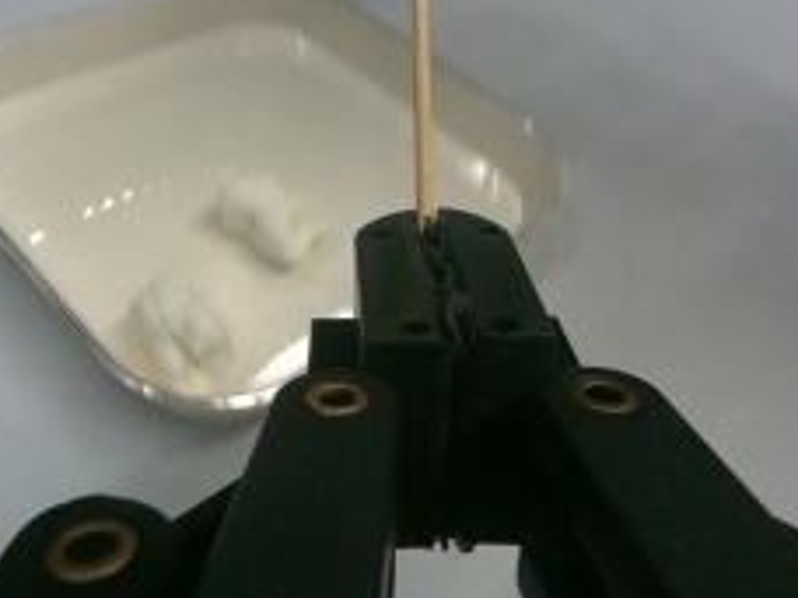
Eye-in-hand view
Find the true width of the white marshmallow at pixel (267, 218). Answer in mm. 17 mm
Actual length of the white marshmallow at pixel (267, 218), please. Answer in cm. 3 cm
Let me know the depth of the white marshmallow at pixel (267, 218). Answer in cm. 21 cm
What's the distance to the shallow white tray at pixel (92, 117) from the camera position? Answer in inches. 9 in
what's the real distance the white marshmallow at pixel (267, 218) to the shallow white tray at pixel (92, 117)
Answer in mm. 74 mm
